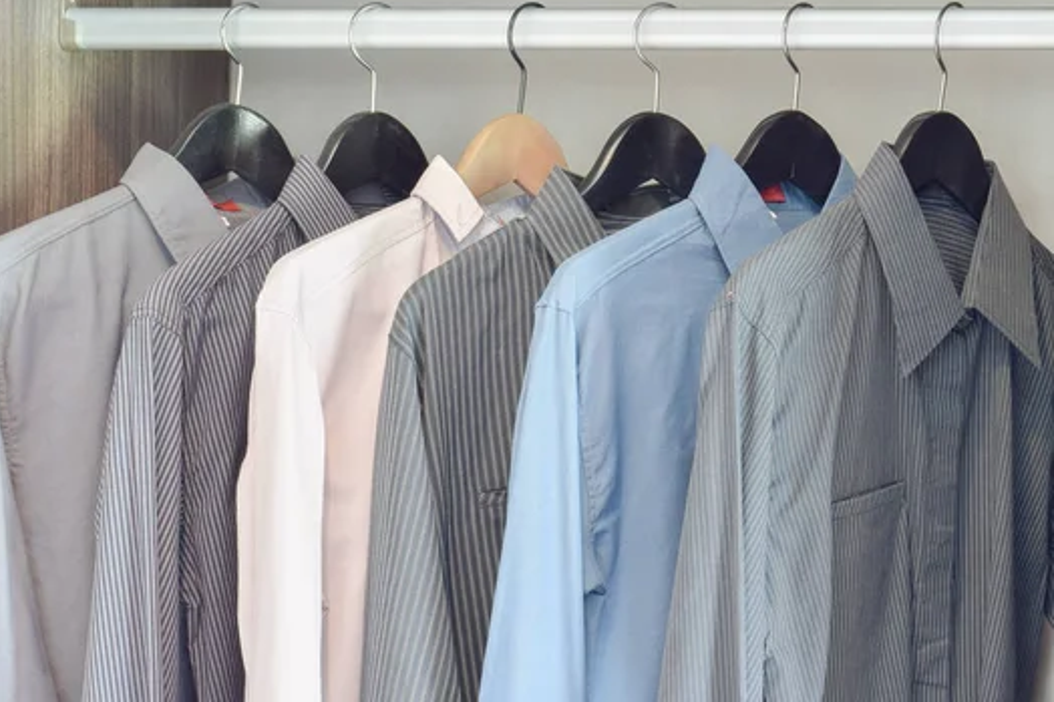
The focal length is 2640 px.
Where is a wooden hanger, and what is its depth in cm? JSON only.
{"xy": [511, 143], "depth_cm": 195.4}
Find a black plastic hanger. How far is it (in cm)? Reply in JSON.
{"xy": [944, 147], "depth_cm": 187.5}
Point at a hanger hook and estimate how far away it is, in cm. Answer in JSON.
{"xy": [513, 53], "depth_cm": 188.7}
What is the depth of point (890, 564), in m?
1.840
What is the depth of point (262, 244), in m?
1.893
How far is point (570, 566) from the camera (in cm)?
172.5
